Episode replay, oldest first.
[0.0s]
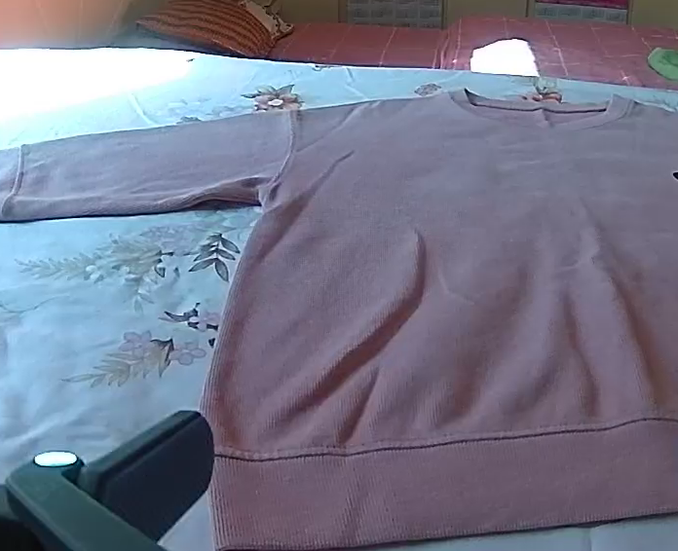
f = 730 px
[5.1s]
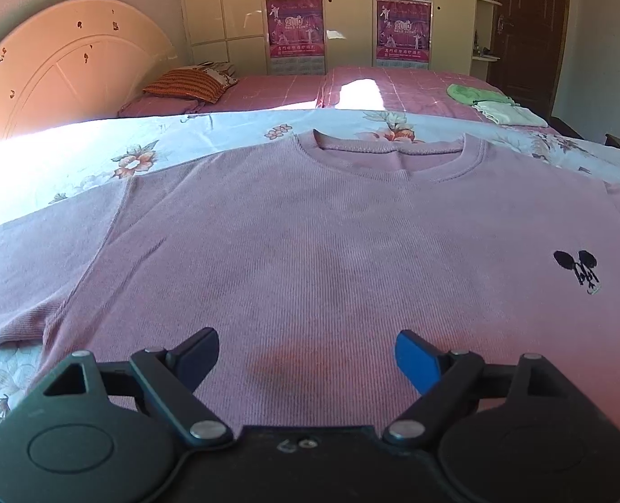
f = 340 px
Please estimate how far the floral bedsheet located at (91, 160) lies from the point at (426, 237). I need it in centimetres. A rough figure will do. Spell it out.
forty centimetres
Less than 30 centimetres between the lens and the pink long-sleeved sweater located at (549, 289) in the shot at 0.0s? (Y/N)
N
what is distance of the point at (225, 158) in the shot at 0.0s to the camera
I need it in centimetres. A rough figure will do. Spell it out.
sixty-four centimetres
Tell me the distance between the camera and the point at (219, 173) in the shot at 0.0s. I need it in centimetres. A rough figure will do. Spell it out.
sixty-one centimetres
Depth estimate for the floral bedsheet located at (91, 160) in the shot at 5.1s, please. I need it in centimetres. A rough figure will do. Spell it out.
thirty-five centimetres
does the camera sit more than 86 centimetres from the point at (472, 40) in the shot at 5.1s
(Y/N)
Y
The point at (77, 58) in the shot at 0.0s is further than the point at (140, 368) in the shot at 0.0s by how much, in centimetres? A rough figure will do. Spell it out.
forty-nine centimetres
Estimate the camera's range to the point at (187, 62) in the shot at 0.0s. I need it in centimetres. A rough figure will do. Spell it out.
eighty-eight centimetres
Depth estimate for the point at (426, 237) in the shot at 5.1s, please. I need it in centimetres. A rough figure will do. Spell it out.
twenty-two centimetres
